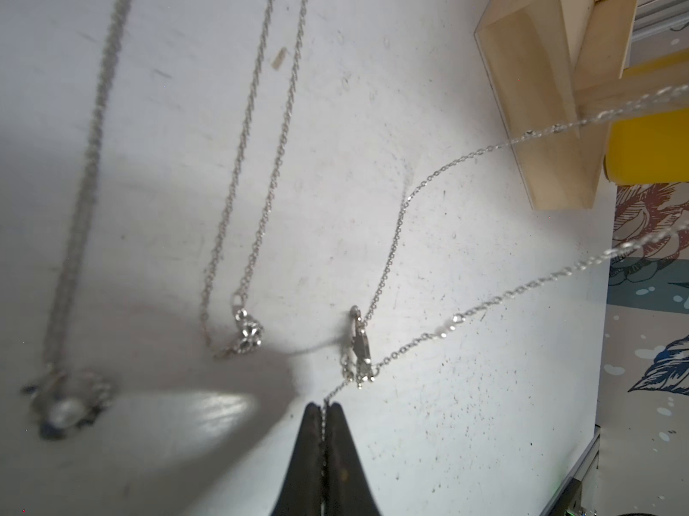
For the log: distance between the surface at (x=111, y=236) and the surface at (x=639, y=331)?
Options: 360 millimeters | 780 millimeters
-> 780 millimeters
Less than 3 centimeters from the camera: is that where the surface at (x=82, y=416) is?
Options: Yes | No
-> No
